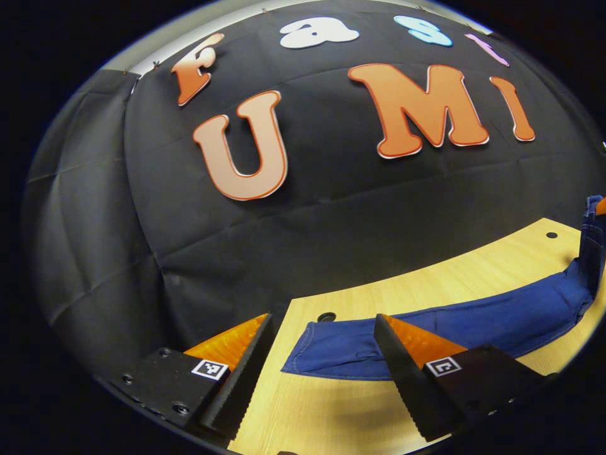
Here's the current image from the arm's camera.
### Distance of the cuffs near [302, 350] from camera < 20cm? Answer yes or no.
no

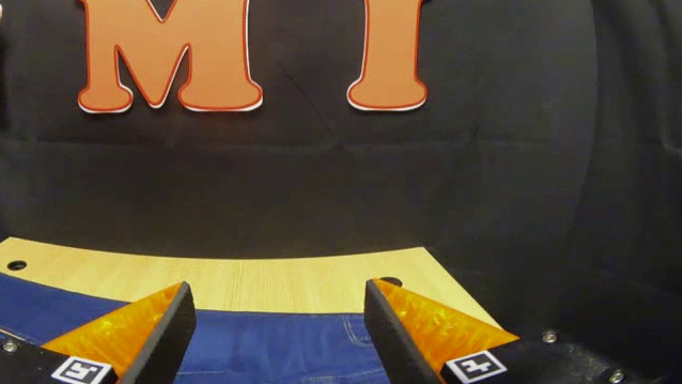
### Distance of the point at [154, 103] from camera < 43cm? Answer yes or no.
no

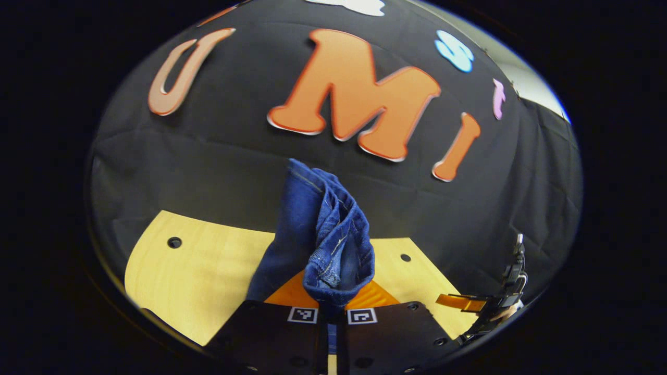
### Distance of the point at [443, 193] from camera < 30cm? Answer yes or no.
no

